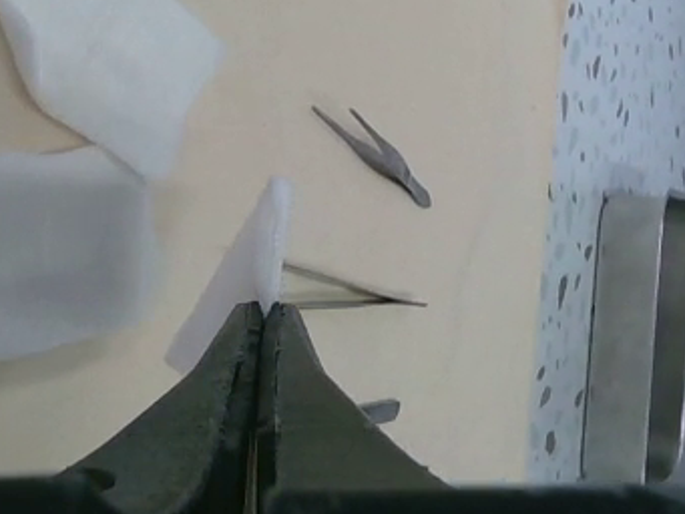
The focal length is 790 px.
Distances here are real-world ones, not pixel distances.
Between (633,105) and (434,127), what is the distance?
37.8cm

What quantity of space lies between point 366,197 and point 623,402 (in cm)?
37.2

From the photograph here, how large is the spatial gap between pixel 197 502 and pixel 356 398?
25.8cm

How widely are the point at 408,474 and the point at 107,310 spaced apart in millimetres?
144

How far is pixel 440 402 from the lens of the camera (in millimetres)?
383

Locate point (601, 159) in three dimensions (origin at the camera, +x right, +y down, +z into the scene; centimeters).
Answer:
(19.5, -7.4, 59.2)

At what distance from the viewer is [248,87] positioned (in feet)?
0.80

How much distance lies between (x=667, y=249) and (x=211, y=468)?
0.66 meters

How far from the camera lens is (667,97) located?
770 millimetres

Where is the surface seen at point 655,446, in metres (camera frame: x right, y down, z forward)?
(0.267, 0.160, 0.692)

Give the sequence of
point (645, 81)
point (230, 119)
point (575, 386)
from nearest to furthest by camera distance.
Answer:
point (230, 119) → point (575, 386) → point (645, 81)

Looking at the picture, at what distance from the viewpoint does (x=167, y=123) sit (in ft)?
0.70

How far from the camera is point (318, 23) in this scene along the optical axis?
26.9 cm

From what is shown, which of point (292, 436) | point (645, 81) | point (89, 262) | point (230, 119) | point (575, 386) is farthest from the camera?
point (645, 81)

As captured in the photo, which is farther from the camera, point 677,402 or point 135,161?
point 677,402

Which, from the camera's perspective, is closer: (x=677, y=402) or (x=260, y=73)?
(x=260, y=73)

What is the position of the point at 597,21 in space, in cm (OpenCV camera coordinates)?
(18.3, -16.9, 55.4)

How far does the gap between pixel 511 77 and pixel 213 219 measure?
23.6cm

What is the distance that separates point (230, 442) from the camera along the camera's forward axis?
85mm

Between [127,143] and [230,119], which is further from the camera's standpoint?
[230,119]

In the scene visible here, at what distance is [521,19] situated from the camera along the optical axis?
41.7cm

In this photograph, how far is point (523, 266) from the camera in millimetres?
454

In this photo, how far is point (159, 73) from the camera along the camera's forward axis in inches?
8.17
